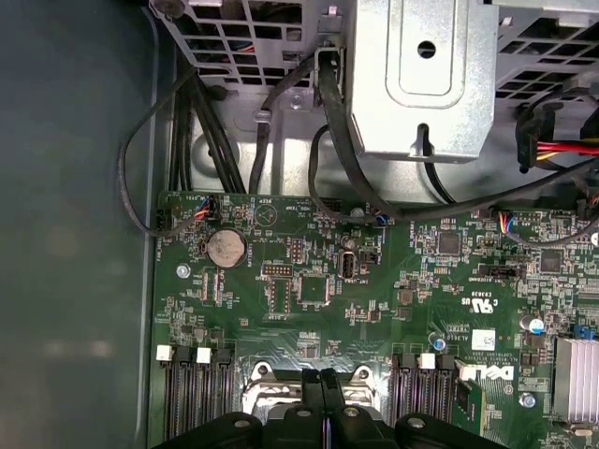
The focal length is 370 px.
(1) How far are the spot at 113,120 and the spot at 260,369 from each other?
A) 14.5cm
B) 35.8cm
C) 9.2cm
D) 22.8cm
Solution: A) 14.5cm
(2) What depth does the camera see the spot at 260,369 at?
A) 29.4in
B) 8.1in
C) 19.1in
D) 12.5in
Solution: B) 8.1in
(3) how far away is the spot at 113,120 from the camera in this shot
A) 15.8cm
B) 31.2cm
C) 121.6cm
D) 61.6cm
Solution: A) 15.8cm
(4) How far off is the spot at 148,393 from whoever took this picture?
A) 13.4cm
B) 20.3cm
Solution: B) 20.3cm
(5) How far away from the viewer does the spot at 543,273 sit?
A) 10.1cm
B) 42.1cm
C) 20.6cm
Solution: C) 20.6cm
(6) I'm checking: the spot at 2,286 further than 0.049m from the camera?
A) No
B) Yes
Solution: B) Yes
